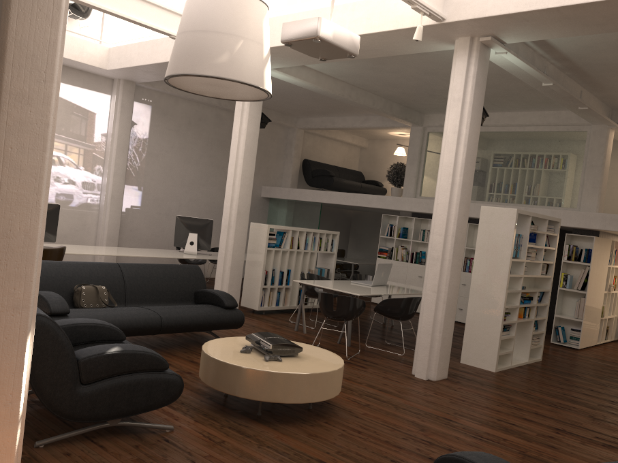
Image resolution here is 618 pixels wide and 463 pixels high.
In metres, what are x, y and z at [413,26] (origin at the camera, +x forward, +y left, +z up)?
(8.53, -1.47, 2.87)

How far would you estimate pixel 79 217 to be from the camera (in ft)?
48.9

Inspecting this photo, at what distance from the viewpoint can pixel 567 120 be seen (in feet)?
46.0

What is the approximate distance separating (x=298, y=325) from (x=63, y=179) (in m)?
7.18

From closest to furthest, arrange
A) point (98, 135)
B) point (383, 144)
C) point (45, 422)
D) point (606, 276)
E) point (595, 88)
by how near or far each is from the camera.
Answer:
point (45, 422)
point (595, 88)
point (606, 276)
point (98, 135)
point (383, 144)

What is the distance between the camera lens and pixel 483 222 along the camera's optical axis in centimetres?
1020

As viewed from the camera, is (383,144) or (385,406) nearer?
(385,406)

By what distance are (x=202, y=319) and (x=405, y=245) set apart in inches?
350

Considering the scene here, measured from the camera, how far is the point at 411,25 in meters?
8.55

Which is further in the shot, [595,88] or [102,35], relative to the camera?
[102,35]

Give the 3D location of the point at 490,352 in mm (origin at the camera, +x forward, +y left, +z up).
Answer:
(9961, -3004, -1998)

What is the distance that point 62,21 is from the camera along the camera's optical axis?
4.27m

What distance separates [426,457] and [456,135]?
4730mm

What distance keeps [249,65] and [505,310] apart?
5924mm

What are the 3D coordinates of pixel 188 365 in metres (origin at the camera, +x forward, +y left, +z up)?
(8.02, 1.61, -1.79)

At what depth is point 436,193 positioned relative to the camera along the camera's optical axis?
8951mm

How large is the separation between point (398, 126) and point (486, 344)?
28.3ft

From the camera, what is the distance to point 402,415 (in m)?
6.98

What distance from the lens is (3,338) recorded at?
415 cm

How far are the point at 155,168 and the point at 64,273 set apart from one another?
8.40 meters

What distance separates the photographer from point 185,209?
56.6 feet

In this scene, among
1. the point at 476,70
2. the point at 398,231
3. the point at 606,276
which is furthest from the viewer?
the point at 398,231

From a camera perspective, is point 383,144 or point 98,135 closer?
point 98,135
